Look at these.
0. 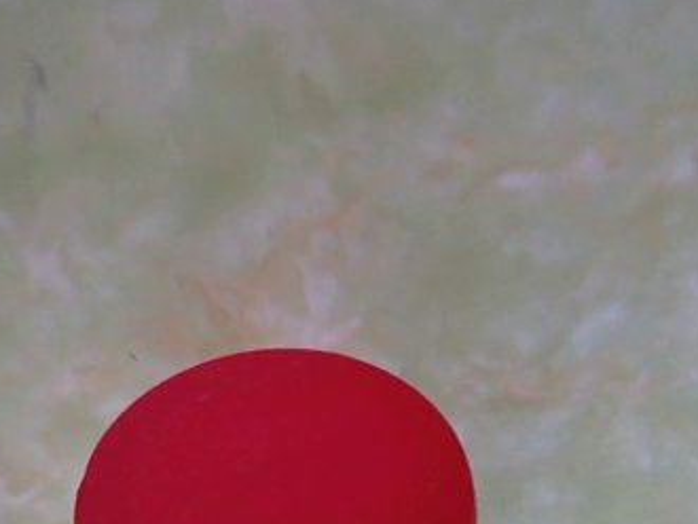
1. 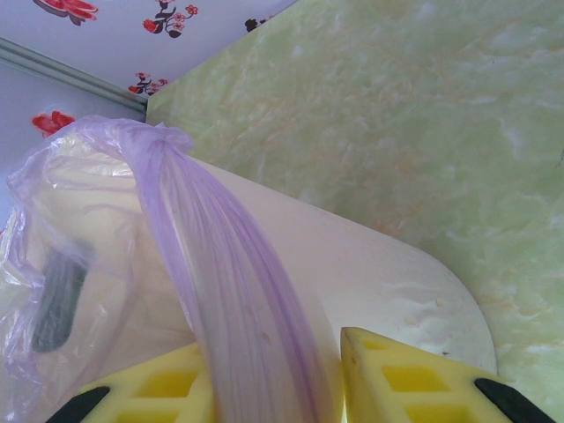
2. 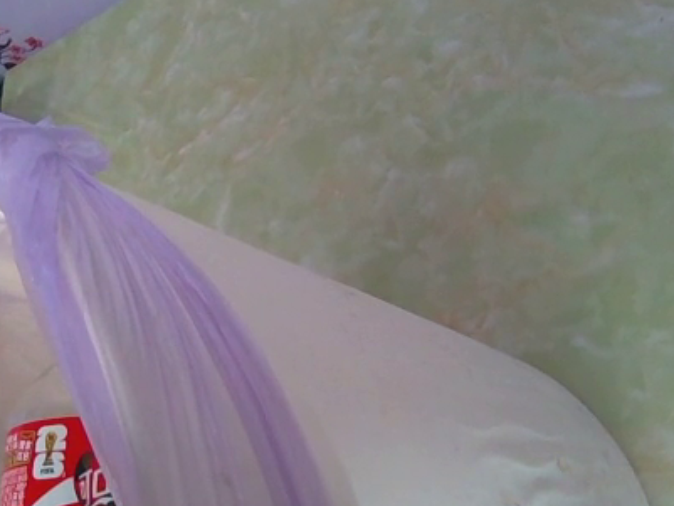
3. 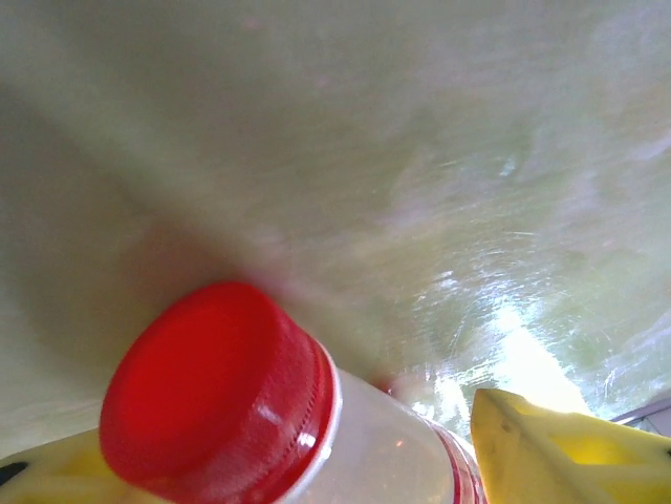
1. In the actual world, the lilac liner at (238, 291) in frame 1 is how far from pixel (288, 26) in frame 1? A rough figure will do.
About 53 centimeters.
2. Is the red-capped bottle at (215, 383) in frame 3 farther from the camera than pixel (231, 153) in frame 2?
No.
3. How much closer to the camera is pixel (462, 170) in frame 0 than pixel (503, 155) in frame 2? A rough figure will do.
10 centimeters.
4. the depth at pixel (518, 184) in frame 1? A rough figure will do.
About 29 centimeters.
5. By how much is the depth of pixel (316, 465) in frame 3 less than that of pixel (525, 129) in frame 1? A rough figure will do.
24 centimeters.
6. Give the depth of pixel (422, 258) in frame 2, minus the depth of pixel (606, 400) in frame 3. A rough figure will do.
21 centimeters.
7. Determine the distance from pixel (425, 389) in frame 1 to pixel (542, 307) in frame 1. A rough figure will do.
About 27 centimeters.
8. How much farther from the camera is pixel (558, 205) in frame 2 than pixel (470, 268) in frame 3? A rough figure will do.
27 centimeters.
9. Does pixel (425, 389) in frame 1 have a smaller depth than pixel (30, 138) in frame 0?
Yes.
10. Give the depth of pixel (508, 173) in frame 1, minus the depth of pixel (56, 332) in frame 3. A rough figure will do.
23 centimeters.
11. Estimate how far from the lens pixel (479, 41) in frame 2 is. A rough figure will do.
About 41 centimeters.
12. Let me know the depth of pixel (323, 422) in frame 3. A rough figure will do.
About 6 centimeters.
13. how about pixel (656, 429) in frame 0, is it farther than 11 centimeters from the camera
Yes.
